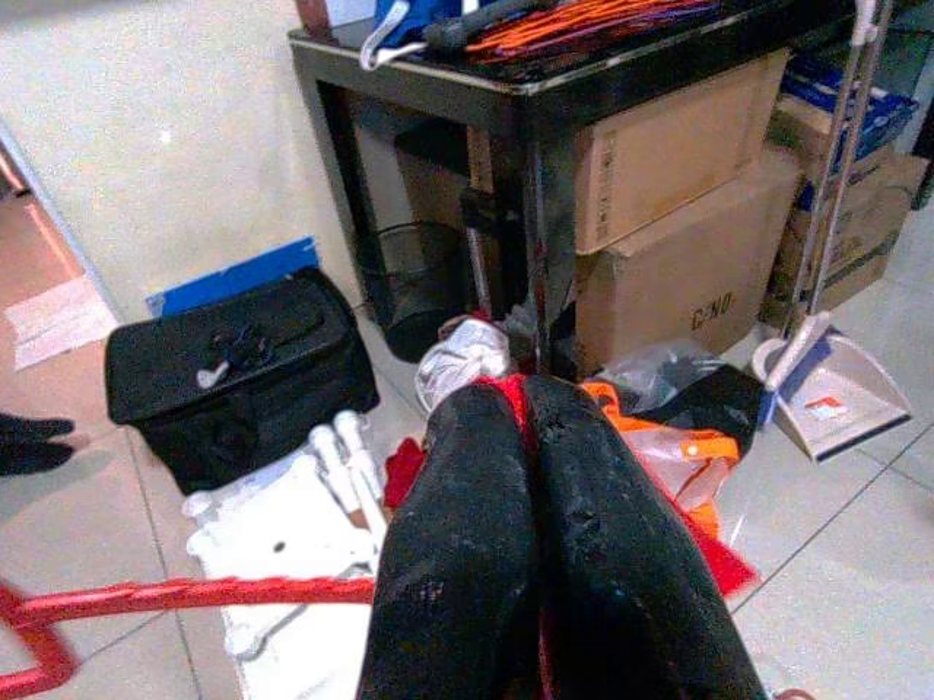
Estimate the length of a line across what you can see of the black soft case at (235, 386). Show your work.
Actual size ≈ 45.1 cm
Endpoints: (117, 424), (363, 347)
Size in the image = sqrt((363 - 117)^2 + (424 - 347)^2) = 258 px
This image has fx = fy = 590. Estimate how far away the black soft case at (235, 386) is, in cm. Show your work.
Distance = focal length * actual size / size in the image = 590 * 45.1 / 258 = 103.1 cm
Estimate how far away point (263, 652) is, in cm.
87.5
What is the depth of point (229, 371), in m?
1.07
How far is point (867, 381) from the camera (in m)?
1.07
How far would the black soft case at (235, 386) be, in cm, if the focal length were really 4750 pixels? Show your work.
Distance = focal length * actual size / size in the image = 4750 * 45.1 / 258 = 830.3 cm
